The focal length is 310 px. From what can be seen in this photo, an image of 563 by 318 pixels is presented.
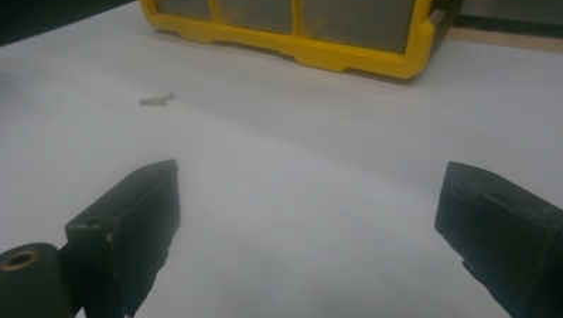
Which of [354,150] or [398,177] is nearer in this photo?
[398,177]

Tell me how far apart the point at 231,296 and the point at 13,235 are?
15.8 centimetres

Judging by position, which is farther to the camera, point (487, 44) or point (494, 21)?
point (494, 21)

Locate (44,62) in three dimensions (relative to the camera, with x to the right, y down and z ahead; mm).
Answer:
(-324, -132, 412)

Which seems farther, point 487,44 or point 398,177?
point 487,44

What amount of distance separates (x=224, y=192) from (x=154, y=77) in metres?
0.210

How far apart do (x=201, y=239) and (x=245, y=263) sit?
0.109 feet

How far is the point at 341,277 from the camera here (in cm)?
16.3

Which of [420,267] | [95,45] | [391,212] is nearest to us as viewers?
[420,267]

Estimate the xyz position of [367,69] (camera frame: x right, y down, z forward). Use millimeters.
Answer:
(83, -86, 299)

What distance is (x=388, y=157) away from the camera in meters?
0.224

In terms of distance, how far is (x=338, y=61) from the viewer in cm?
31.1

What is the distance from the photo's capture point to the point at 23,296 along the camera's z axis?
0.048 metres

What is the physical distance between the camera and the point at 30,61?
419 mm

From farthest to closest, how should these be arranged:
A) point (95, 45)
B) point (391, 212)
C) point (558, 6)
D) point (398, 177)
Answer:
1. point (95, 45)
2. point (558, 6)
3. point (398, 177)
4. point (391, 212)

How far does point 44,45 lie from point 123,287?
557 mm

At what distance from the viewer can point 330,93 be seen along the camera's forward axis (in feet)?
0.959

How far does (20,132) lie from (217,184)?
22.1 cm

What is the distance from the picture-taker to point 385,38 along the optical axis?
0.282 m

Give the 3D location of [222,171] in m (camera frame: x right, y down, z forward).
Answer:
(-0.043, 0.009, 0.228)

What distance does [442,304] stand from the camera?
0.488 ft

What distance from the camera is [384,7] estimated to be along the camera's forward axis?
266mm

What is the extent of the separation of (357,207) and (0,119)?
0.363 meters
